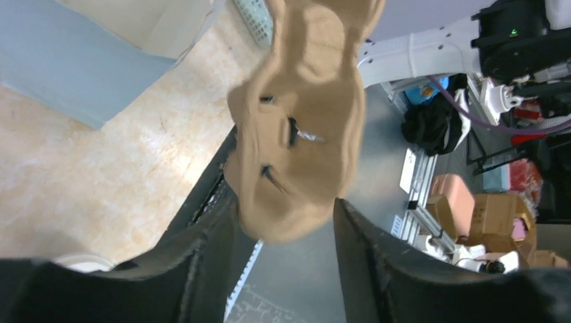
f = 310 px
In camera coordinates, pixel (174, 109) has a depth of 48.8 cm.
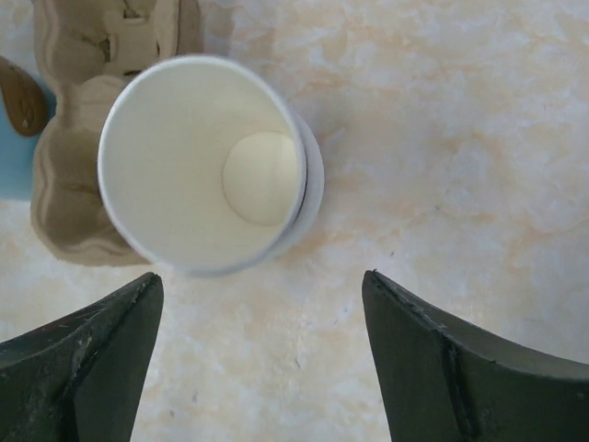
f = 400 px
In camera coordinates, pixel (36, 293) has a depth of 34.7 cm.
